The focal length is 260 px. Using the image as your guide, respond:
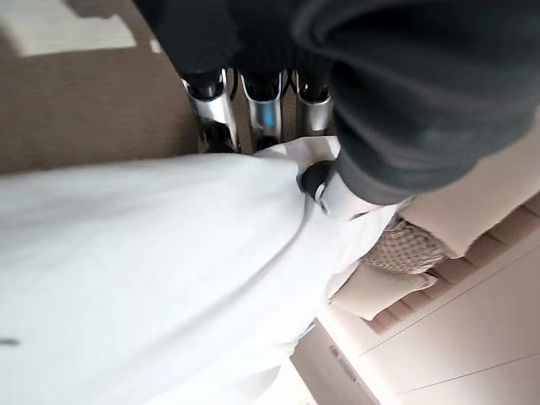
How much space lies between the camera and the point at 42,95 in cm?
17.9

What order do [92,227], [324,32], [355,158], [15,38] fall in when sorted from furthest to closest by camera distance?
1. [15,38]
2. [92,227]
3. [355,158]
4. [324,32]

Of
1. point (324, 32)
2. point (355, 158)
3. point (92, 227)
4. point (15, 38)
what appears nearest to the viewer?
point (324, 32)

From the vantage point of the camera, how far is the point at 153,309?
11.2 centimetres

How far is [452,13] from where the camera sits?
44 mm

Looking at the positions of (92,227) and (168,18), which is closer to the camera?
(168,18)

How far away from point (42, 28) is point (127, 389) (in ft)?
0.734

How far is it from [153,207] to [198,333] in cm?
6.1

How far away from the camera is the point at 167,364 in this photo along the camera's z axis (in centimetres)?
11.8

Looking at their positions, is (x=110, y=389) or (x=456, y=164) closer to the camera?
(x=456, y=164)

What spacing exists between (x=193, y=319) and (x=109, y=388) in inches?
1.57

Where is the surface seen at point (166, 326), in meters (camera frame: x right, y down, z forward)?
(-0.047, 0.047, 0.115)

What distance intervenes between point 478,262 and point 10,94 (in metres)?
1.427

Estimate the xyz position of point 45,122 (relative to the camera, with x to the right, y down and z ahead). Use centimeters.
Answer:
(-16.0, -6.6, 18.3)

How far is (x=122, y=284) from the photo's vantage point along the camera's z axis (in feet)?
0.367

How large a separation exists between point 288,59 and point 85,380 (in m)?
0.134

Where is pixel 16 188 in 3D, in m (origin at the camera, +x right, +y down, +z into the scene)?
(-0.104, -0.012, 0.106)

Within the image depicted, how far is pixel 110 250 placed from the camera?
11.5 centimetres

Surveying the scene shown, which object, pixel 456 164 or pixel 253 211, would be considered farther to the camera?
pixel 253 211

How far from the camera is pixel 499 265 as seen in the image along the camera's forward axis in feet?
3.516

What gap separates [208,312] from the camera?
12.4 centimetres

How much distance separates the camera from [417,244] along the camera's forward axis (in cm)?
114.2

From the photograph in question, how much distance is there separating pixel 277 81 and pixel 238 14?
0.060 m
